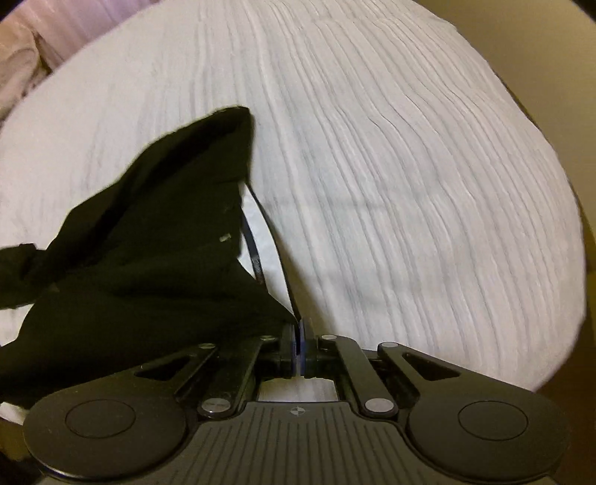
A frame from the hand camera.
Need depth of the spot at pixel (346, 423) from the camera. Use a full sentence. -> Relative to the camera, the spot at pixel (346, 423) sits at a depth of 50 mm.
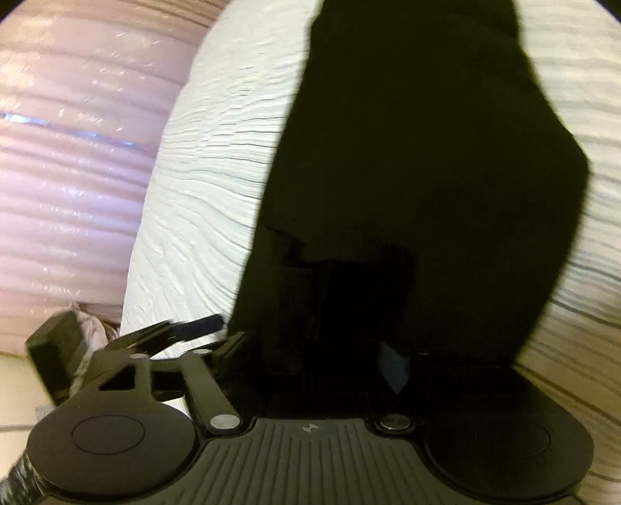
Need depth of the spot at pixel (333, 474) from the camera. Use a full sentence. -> Relative to the camera, the spot at pixel (333, 474) sits at a depth of 42 mm.
